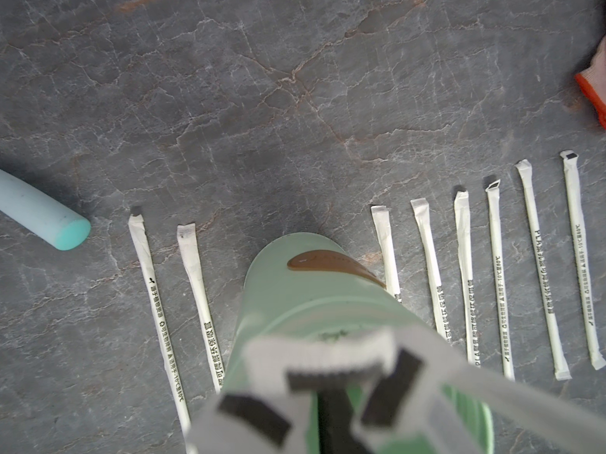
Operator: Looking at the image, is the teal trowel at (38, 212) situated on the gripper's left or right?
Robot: left
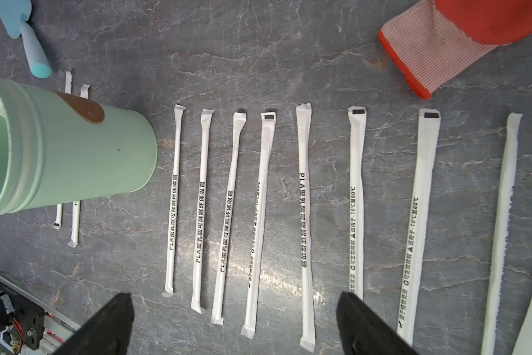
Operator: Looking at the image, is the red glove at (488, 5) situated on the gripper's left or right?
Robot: right
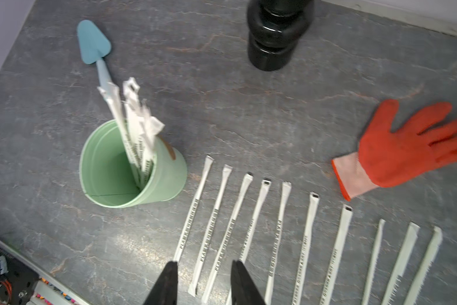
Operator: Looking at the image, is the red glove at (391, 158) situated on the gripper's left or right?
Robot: right
